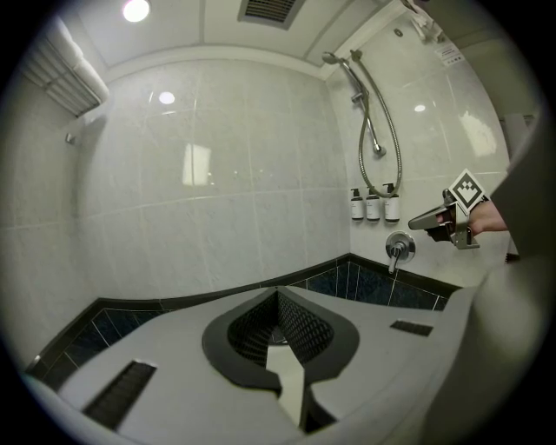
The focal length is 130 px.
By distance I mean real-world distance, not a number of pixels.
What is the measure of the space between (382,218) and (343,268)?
1.311 feet

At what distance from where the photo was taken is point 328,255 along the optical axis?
70.4cm

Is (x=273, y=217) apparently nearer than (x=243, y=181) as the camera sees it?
No

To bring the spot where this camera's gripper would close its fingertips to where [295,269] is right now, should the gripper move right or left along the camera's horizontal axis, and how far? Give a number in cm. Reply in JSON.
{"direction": "right", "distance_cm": 9.5}

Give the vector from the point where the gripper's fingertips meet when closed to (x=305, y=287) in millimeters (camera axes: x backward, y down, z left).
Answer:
(-553, 312, -156)

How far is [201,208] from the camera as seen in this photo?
47.0 centimetres

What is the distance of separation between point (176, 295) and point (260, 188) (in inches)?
23.52

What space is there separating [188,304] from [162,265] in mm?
206

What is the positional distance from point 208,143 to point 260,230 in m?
0.423

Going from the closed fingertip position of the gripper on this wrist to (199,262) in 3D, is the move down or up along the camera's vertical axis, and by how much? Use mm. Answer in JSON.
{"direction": "down", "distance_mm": 119}

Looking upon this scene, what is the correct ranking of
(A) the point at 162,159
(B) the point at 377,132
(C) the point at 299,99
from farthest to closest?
1. (C) the point at 299,99
2. (B) the point at 377,132
3. (A) the point at 162,159

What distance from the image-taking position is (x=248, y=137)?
20.09 inches

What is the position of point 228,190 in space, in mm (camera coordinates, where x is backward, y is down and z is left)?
(-501, -118, 184)

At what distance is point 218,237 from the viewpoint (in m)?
0.499

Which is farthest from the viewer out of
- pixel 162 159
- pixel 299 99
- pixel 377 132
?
pixel 299 99

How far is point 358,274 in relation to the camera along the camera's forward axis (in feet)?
2.324

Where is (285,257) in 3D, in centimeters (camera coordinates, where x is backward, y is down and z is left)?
(-60.8, 17.7, -4.8)

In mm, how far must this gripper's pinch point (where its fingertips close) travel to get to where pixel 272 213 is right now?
468

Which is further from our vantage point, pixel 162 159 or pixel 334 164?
pixel 334 164

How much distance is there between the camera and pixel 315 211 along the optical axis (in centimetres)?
64.9

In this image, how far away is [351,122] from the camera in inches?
23.03

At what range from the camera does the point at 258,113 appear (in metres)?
0.514

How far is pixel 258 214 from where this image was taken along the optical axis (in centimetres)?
54.9

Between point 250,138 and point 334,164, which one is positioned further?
point 334,164

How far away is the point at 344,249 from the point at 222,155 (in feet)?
2.694

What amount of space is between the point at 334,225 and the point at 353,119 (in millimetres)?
619

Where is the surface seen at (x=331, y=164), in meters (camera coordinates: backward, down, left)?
(-0.668, -0.310, -0.312)
